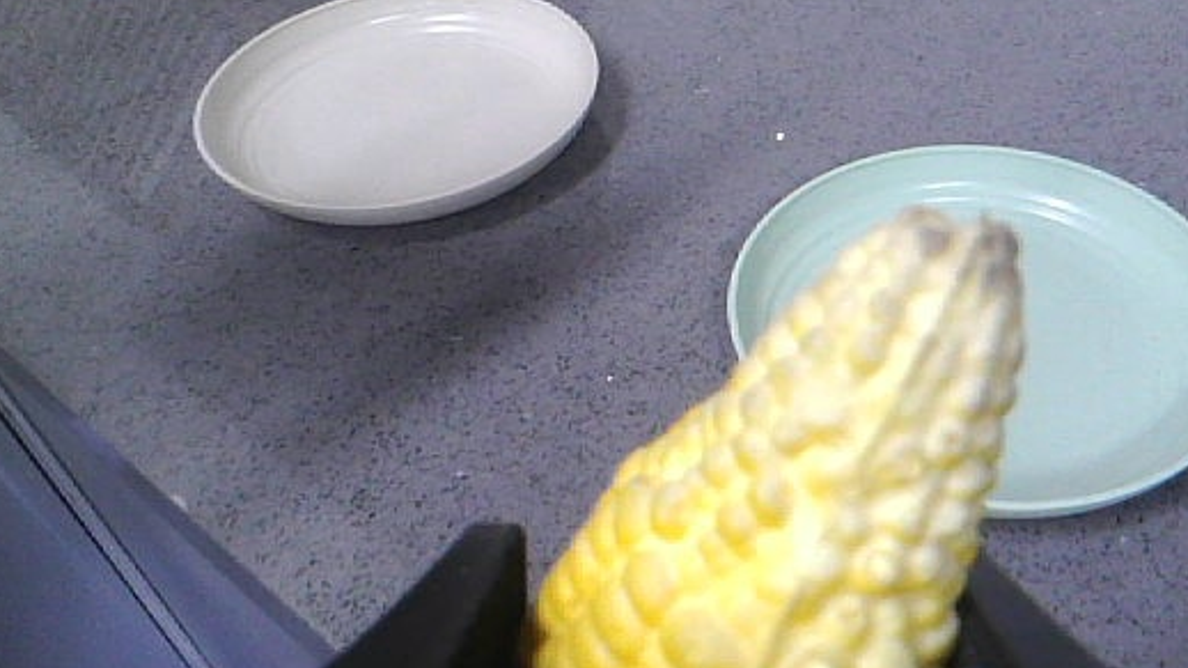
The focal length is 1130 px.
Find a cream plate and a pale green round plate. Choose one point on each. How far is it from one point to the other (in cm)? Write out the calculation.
Cream plate: pixel (407, 102), depth ≈ 60.6 cm
Pale green round plate: pixel (1140, 320), depth ≈ 44.3 cm
Gap in the image plane ≈ 34.9 cm
Depth gap = 60.6 − 44.3 = 16.3 cm
Distance = √(gap in the image plane² + depth gap²) = √(34.9² + 16.3²) = 38.5 cm
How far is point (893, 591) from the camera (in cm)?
8.8
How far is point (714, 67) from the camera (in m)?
0.613
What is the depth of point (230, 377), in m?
0.482
